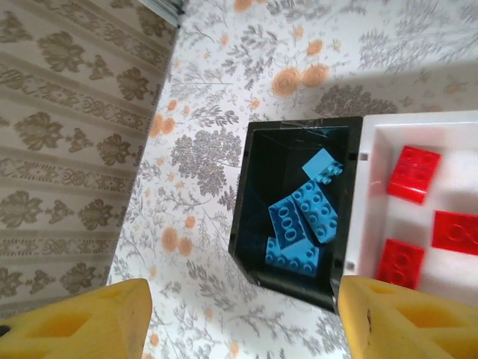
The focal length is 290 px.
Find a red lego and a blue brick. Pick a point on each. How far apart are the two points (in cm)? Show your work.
Red lego: at (417, 164), depth ≈ 26.3 cm
Blue brick: at (319, 213), depth ≈ 31.0 cm
Gap across the image ≈ 9.1 cm
Depth gap = 31.0 - 26.3 = 4.7 cm
Total distance = sqrt(gap across the image^2 + depth gap^2) = sqrt(9.1^2 + 4.7^2) = 10.2 cm
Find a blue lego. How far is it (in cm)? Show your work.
Pixel: (299, 258)
Edge pixels: (266, 247), (318, 260)
Apparent span = sqrt((318 - 266)^2 + (260 - 247)^2) = 54 px
Real span ≈ 6.2 cm
Distance from the camera = focal length * real span / apparent span = 290 * 6.2 / 54 = 33.3 cm
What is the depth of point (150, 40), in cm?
61.1
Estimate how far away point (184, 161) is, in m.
0.49
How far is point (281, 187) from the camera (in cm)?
36.1
